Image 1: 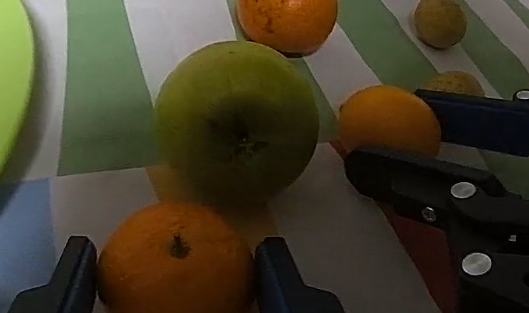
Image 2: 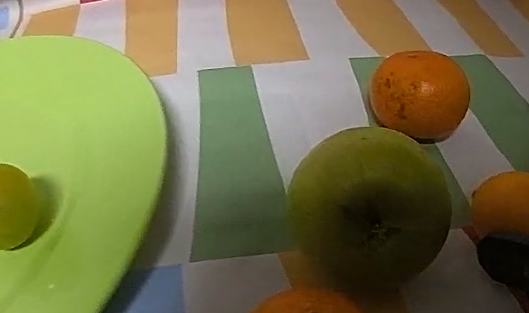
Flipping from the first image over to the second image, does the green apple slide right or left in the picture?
right
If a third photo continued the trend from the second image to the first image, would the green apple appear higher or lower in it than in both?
higher
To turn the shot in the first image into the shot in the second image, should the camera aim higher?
yes
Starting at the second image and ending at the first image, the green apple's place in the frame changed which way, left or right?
left
